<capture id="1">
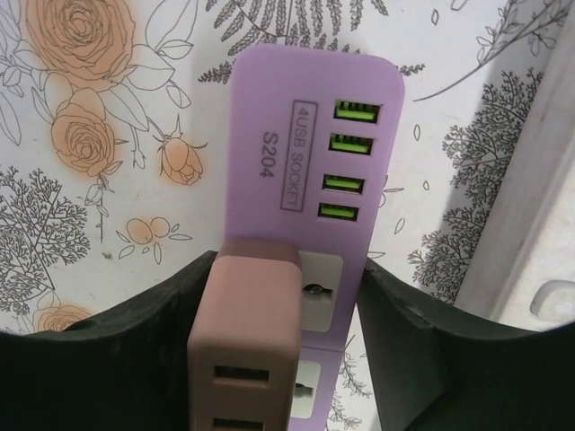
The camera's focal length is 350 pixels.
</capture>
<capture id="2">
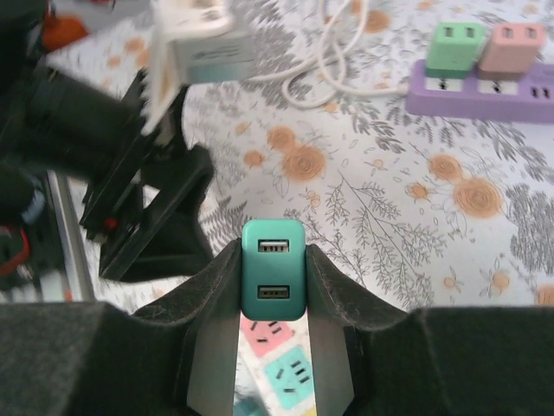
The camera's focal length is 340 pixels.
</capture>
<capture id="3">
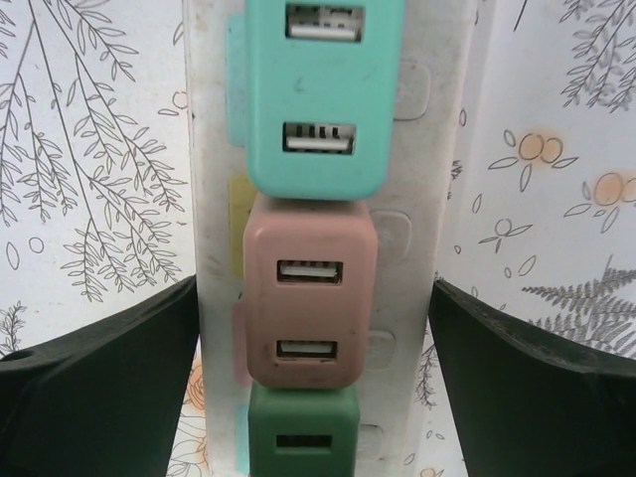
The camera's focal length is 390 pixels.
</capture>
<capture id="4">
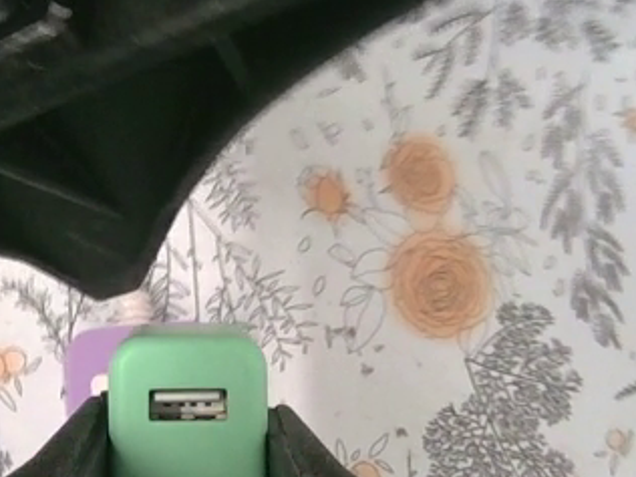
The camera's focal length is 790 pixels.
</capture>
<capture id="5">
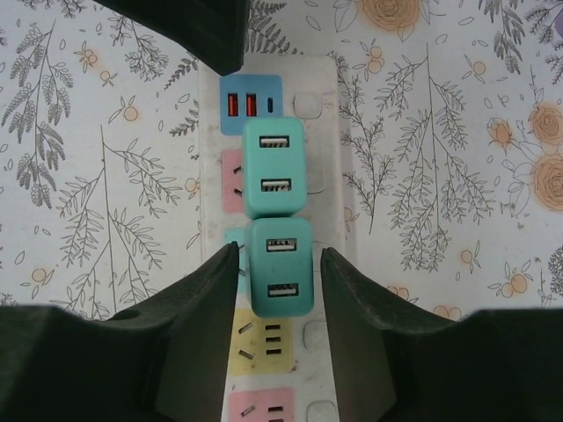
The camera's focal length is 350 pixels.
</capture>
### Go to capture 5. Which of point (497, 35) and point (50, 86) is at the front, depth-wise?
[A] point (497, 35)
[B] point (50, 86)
B

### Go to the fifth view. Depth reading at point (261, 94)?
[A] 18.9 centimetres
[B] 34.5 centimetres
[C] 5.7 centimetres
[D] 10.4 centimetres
A

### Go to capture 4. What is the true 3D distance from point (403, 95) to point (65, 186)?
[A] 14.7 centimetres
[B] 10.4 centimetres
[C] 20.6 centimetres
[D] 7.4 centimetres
C

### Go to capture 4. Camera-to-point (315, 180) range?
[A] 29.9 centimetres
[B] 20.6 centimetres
A

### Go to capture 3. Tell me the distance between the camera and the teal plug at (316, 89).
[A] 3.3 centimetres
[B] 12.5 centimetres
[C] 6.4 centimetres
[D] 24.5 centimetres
C

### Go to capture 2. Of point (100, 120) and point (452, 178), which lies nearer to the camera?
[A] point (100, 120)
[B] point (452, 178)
A

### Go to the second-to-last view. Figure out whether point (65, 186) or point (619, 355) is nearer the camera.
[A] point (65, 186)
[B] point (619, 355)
A

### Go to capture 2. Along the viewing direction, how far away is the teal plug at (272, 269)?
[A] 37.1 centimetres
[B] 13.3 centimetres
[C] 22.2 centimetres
B

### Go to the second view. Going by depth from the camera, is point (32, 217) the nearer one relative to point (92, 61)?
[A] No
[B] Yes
B

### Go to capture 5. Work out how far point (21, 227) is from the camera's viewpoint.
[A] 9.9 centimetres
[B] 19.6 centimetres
B

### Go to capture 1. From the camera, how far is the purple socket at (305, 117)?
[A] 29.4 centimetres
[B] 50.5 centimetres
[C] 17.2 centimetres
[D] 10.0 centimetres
D

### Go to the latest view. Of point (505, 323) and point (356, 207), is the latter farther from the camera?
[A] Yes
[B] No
A

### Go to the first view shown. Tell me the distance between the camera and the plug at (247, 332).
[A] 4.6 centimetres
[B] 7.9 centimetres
B

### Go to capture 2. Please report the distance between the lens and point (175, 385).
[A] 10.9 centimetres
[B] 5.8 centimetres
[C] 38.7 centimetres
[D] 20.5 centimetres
B

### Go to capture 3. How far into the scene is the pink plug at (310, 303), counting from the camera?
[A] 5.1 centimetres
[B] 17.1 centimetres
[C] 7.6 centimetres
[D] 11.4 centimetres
C

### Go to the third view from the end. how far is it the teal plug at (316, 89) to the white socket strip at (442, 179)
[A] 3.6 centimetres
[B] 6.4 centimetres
B

